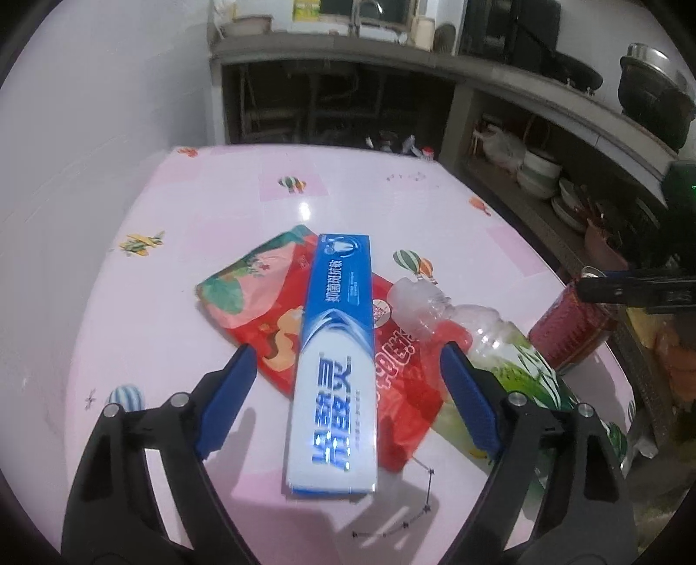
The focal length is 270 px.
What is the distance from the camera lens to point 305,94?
1.157m

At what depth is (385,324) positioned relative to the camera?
0.705ft

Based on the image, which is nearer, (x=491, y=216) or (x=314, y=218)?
(x=314, y=218)

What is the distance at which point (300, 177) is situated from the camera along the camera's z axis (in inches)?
15.29

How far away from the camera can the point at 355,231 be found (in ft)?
1.002

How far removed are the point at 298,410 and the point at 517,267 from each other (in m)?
0.309

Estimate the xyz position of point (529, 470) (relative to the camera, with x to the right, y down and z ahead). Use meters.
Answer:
(0.043, 0.046, 0.040)

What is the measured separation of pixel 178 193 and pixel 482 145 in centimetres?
108.4

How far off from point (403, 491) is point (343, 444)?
64 millimetres

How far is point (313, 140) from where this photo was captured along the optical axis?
4.395 feet

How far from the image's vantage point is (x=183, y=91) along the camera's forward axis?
1.648 ft

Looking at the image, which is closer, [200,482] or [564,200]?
[200,482]

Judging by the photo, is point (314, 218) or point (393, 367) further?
point (314, 218)

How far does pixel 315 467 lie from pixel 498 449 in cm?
9.1

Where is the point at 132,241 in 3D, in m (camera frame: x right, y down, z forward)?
(-0.274, -0.044, 0.252)

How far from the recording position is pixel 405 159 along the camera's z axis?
0.495 m

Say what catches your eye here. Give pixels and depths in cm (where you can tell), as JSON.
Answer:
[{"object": "pink table", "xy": [174, 304], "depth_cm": 20.4}, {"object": "red snack bag", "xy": [257, 304], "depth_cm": 21.0}, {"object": "red can", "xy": [566, 326], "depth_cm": 16.1}, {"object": "crushed clear bottle", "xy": [500, 348]}, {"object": "blue-and-white toothpaste box", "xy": [337, 370], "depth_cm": 14.9}]

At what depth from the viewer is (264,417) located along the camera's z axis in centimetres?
15.5
